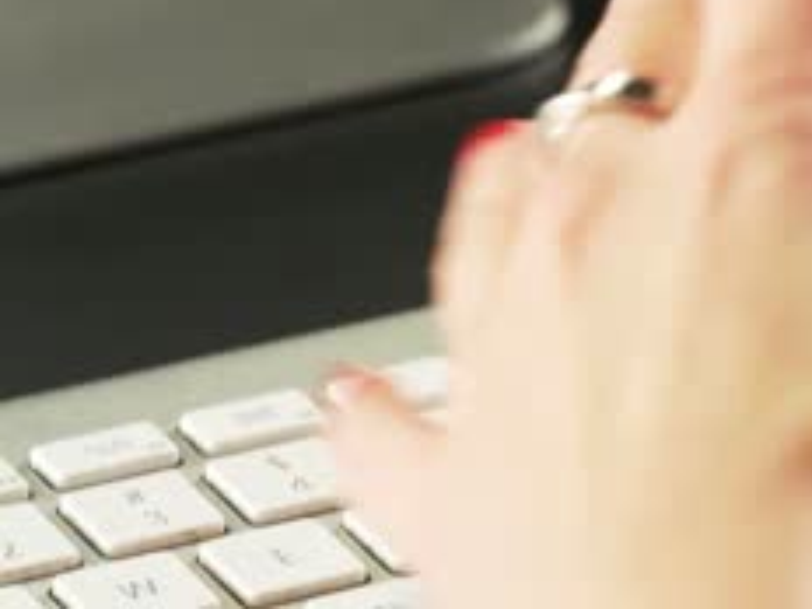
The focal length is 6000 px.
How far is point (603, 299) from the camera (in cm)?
65.1
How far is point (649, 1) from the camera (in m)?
0.697
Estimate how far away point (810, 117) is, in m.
0.645
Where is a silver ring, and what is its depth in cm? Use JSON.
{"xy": [600, 103], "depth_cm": 68.2}
